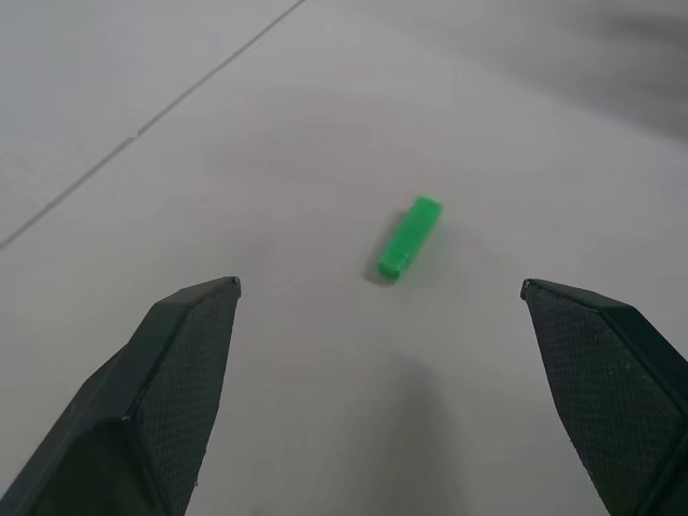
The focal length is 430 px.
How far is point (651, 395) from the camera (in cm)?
6.0
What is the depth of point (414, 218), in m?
0.158
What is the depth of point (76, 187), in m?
0.199
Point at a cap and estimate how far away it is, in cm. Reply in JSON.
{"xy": [407, 238], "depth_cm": 15.3}
